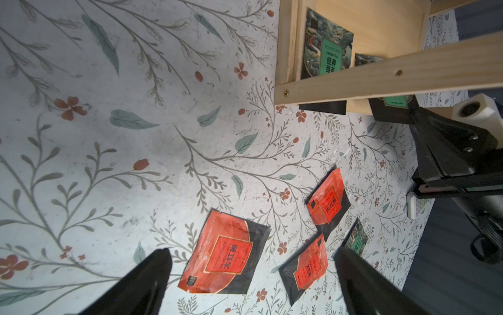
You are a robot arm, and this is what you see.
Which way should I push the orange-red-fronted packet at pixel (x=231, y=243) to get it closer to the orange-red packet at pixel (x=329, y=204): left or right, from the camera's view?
right

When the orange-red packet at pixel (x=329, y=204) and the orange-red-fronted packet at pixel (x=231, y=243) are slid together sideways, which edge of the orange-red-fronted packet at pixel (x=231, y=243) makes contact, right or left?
right

